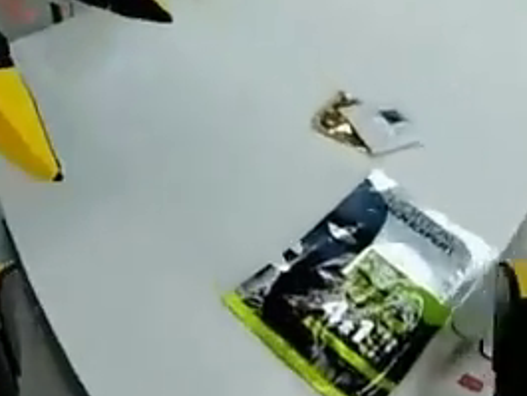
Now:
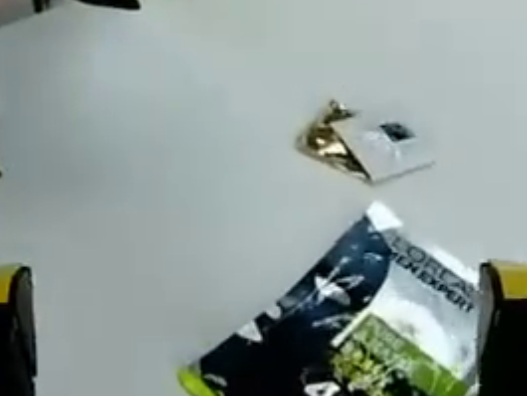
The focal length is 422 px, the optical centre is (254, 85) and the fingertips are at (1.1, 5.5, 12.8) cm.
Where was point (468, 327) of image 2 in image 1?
[450, 267]
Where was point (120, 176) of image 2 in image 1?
[165, 154]
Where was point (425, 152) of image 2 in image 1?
[415, 132]
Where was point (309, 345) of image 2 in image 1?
[324, 274]
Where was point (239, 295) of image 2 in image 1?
[264, 238]
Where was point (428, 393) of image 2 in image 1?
[419, 313]
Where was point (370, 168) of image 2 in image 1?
[371, 143]
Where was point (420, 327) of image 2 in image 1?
[411, 263]
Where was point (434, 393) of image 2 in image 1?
[423, 314]
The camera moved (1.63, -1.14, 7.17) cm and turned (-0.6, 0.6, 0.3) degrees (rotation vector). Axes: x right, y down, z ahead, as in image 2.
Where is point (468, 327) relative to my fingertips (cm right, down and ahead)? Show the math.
Same point in image 1: (450, 267)
Lens distortion: too large to triangulate
Estimated depth: about 18.1 cm
Right of the camera: about 11.7 cm
Down from the camera: about 13.2 cm
Offset = (right, down, depth) - fingertips = (11.7, 13.2, 18.1) - (1.1, 5.5, 12.8) = (10.6, 7.7, 5.3) cm
If I closed now, would that point be between the fingertips? no
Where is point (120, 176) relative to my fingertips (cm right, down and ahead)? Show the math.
Same point in image 1: (165, 154)
Lens distortion: too large to triangulate
Estimated depth: about 27.6 cm
Right of the camera: about -9.2 cm
Down from the camera: about 6.3 cm
Offset = (right, down, depth) - fingertips = (-9.2, 6.3, 27.6) - (1.1, 5.5, 12.8) = (-10.3, 0.8, 14.8) cm
If I closed now, would that point be between the fingertips? no
